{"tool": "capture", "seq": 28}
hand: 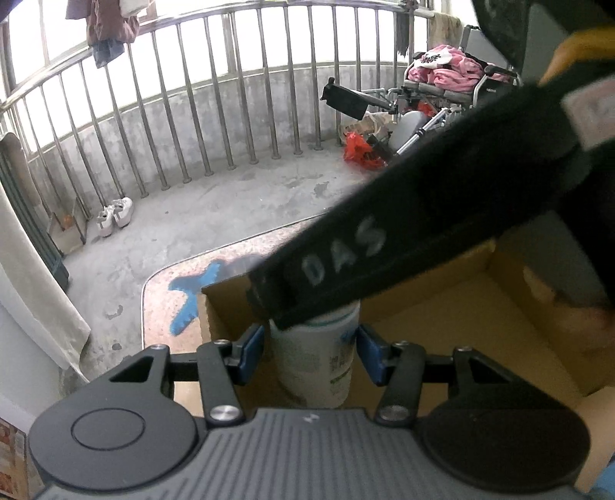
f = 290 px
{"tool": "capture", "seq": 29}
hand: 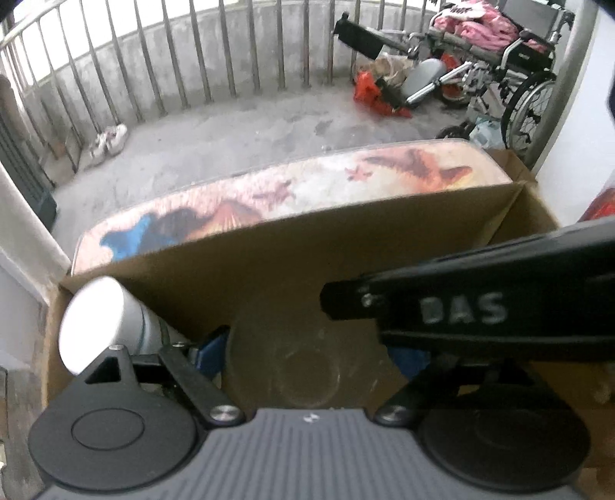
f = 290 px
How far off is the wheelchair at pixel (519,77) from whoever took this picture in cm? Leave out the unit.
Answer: 78
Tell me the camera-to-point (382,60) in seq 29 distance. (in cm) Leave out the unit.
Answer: 127
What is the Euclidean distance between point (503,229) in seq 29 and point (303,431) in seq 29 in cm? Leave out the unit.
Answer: 23
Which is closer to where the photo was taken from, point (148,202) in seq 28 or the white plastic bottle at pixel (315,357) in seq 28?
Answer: white plastic bottle at pixel (315,357) in seq 28
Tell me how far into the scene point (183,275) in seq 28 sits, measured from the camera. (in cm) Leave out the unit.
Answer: 37
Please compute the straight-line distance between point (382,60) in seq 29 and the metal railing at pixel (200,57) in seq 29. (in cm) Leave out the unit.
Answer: 104
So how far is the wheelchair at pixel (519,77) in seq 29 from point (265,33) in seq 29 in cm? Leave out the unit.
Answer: 134
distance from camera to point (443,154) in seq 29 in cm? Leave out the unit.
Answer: 36
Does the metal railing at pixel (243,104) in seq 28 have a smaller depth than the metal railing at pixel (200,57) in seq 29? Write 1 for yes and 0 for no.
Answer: 0
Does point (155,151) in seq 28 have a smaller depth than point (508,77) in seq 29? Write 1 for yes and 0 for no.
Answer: 0
